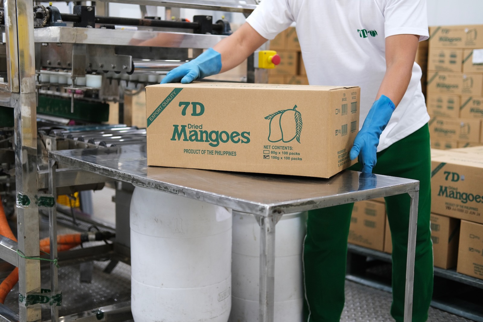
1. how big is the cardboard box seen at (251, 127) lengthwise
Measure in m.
0.58 m.
